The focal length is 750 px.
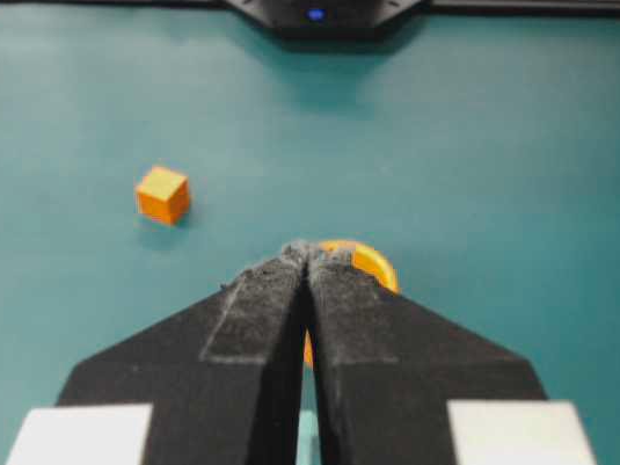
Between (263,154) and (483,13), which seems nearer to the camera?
(263,154)

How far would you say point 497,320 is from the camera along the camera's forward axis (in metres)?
0.463

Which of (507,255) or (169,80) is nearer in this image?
(507,255)

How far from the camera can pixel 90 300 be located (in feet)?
1.521

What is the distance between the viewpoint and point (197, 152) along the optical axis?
21.68 inches

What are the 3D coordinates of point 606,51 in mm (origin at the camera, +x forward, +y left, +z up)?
(650, -256, 156)

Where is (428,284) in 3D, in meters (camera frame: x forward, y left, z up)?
(0.480, -0.075, -0.033)

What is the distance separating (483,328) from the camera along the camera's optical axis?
459mm

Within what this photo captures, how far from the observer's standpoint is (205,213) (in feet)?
1.683

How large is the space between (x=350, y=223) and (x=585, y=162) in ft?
0.615

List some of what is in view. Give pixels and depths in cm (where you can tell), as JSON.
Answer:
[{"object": "block", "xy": [162, 195], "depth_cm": 48.9}, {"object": "cup", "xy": [374, 266]}]

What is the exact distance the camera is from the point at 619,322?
18.25 inches

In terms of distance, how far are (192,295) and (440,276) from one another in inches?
6.23

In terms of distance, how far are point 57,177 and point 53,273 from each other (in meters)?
0.084

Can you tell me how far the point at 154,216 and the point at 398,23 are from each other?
0.288 m

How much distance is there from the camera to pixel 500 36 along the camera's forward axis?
2.162 ft

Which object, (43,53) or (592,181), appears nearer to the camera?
(592,181)

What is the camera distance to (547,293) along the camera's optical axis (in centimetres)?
47.8
